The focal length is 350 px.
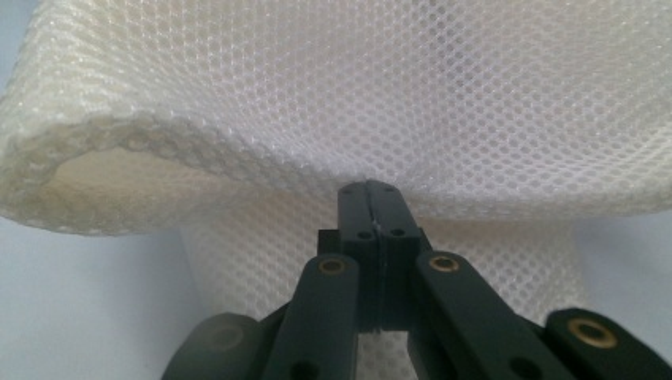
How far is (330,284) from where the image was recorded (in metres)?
0.066

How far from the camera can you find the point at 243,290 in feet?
0.407

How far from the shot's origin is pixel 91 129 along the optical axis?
80mm

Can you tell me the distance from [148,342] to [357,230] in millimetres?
107

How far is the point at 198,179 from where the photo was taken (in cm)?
13.6

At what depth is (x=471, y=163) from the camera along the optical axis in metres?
0.146

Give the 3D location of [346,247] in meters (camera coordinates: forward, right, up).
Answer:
(0.080, 0.003, -0.013)

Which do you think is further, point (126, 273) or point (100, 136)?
point (126, 273)

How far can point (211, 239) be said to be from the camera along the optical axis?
13.8 cm

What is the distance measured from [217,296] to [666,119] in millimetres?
200

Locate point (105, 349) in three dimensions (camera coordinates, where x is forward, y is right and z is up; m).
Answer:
(0.133, -0.089, -0.062)

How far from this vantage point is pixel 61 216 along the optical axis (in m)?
0.108

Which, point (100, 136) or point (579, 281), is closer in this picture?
point (100, 136)

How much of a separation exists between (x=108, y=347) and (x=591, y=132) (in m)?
0.221

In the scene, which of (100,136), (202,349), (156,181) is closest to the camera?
(202,349)

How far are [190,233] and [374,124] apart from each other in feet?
0.296

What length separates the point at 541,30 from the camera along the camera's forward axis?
0.165 meters
